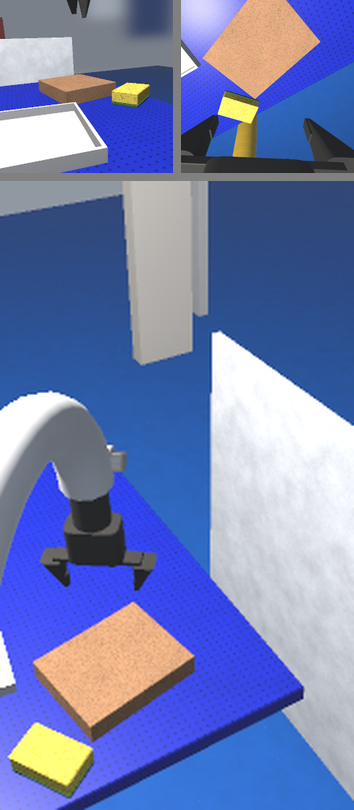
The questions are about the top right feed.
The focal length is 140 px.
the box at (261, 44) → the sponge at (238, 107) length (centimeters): 16.0
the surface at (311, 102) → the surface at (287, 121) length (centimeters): 29.5
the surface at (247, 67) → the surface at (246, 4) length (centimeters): 11.2
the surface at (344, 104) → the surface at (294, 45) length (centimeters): 121.5
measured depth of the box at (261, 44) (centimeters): 26.8
